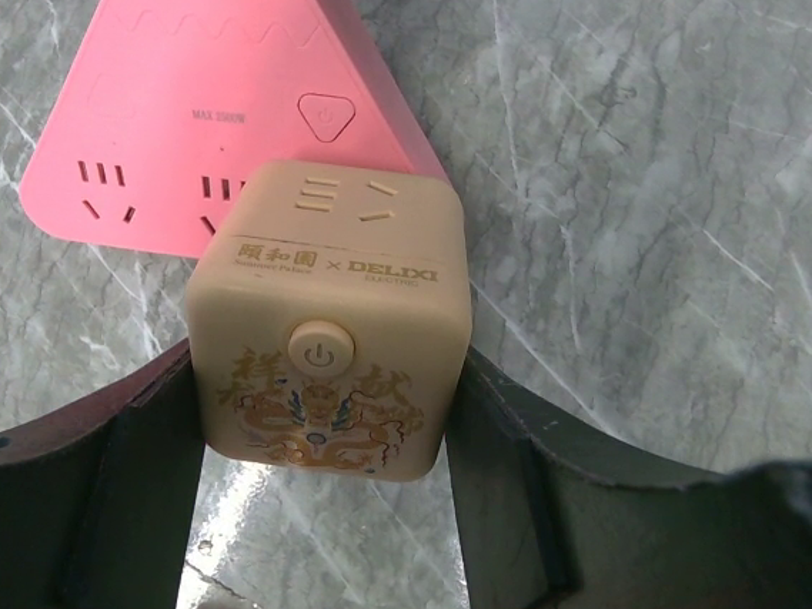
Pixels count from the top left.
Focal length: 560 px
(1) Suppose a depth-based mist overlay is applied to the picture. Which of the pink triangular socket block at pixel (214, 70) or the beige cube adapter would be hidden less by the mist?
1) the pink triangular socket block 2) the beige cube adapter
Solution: 2) the beige cube adapter
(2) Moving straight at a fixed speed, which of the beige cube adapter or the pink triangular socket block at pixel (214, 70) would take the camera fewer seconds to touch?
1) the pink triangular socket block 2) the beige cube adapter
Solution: 2) the beige cube adapter
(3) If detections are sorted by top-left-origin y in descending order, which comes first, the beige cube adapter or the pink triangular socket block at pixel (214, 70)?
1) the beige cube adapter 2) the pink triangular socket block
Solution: 1) the beige cube adapter
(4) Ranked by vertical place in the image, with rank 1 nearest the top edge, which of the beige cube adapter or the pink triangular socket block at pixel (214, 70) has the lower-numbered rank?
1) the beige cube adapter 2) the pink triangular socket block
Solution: 2) the pink triangular socket block
